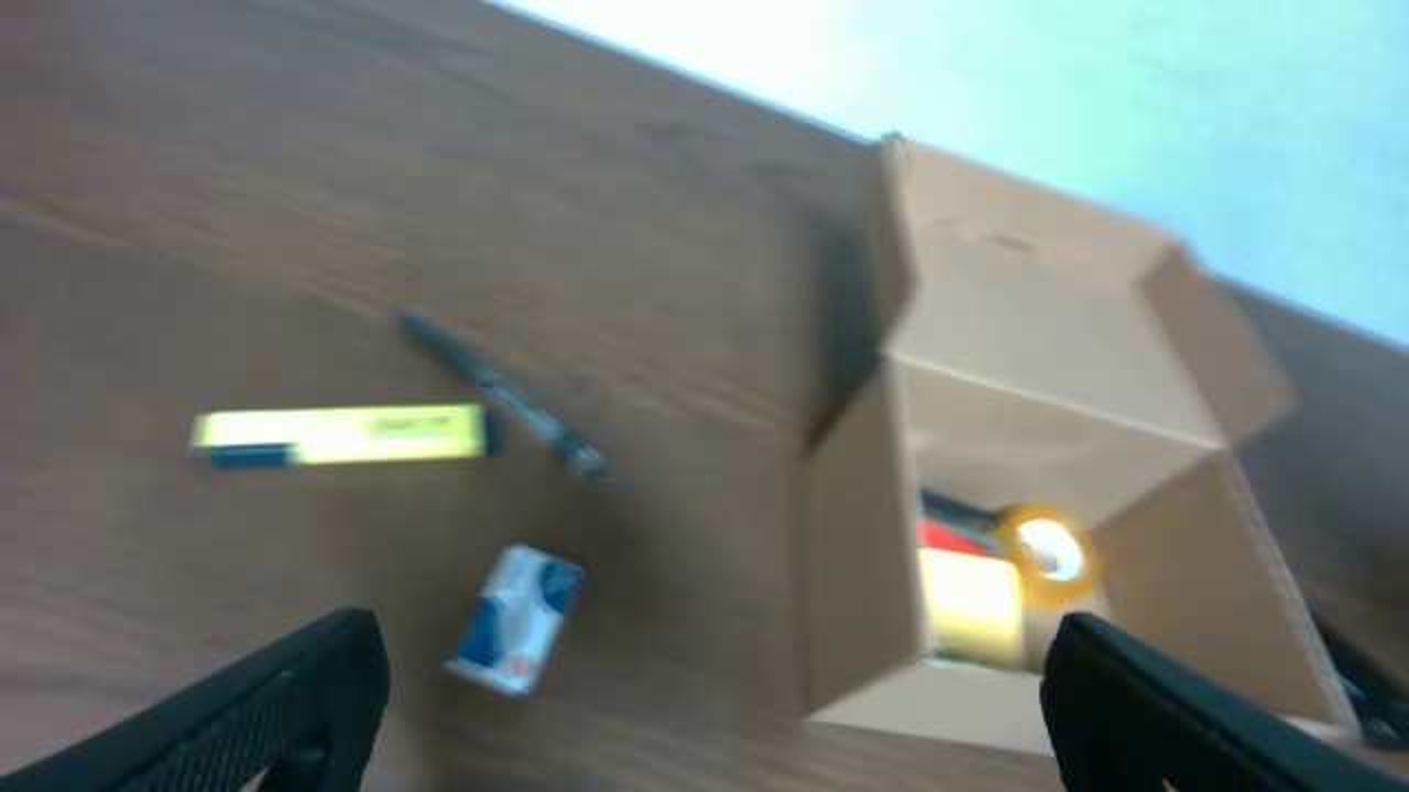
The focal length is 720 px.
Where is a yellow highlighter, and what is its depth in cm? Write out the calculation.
Pixel: (256, 438)
Opposite edges: (341, 407), (343, 462)
Span in pixels = √((343 - 341)² + (462 - 407)²) = 55 px
Real span ≈ 2.4 cm
Distance from the camera = focal length × real span / span in pixels = 720 × 2.4 / 55 = 31.4 cm
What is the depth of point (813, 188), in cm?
55.5
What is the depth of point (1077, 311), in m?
0.39
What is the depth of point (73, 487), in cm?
27.7
